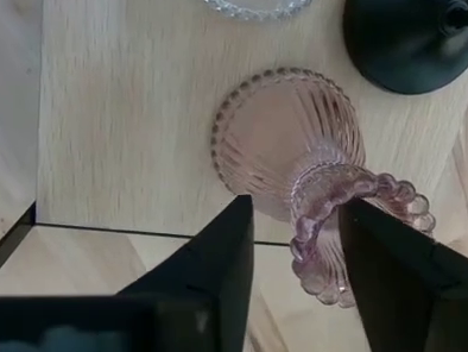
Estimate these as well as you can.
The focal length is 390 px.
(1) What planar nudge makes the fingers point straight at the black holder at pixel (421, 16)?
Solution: right 0.054 metres, up 0.053 metres
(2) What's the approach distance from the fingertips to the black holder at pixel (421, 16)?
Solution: ~0.075 metres
